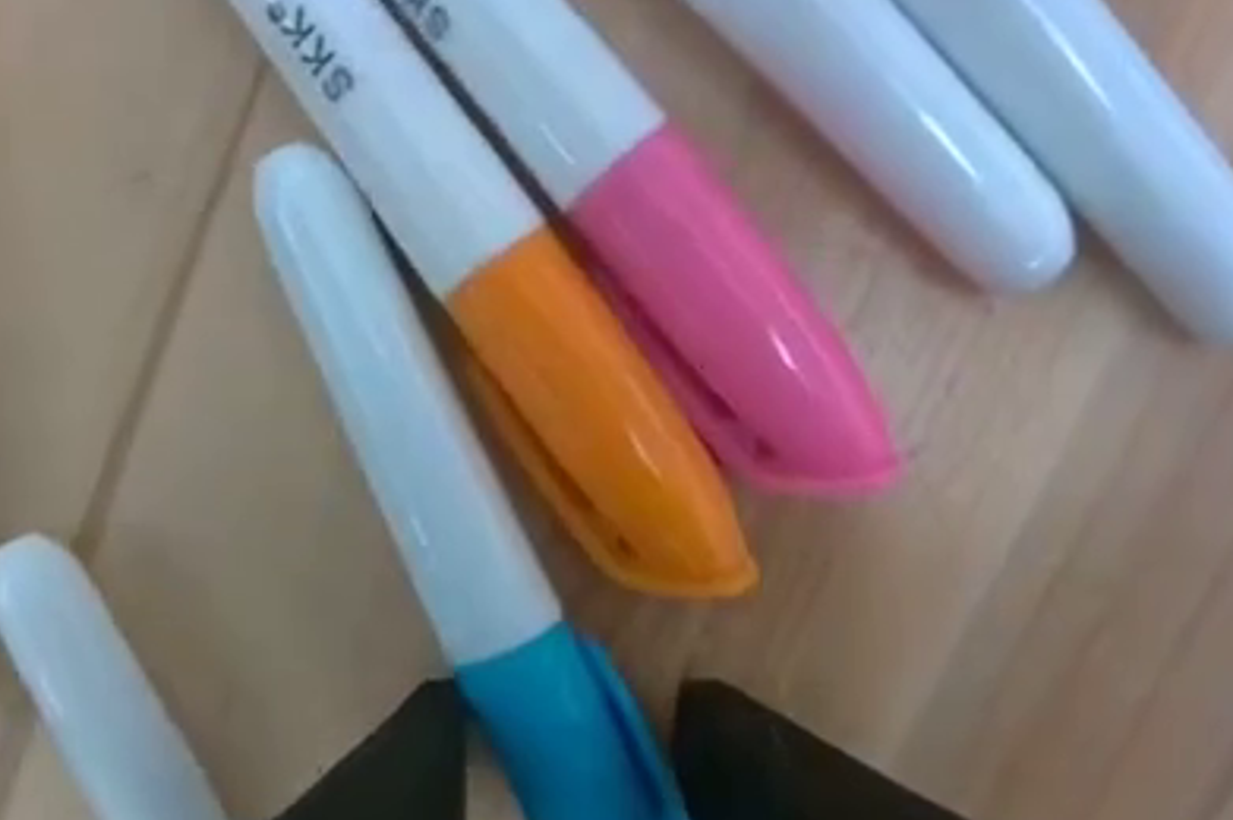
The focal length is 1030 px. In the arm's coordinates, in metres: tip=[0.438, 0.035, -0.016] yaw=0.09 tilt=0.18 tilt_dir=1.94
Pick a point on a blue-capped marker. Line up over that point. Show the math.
Blue-capped marker: pixel (471, 635)
Where the gripper would land: (574, 710)
Offset right in the picture: about -0.011 m
Offset up in the picture: about 0.012 m
Picture right, in the arm's axes = (cos(yaw), sin(yaw)) = (cos(0.09), sin(0.09)) = (0.996, 0.090)
Picture up, in the arm's axes = (-sin(yaw), cos(yaw)) = (-0.090, 0.996)
Move = offset right * picture right + offset up * picture up = -0.011 * (0.996, 0.090) + 0.012 * (-0.090, 0.996) = (-0.012, 0.011) m
New position = tip + move = (0.438, 0.035) + (-0.012, 0.011) = (0.426, 0.046) m
Distance to move = sqrt((-0.012)^2 + 0.011^2) = 0.016 m
Lined up before moving (within 0.02 m)? 0.016 < 0.02, so yes
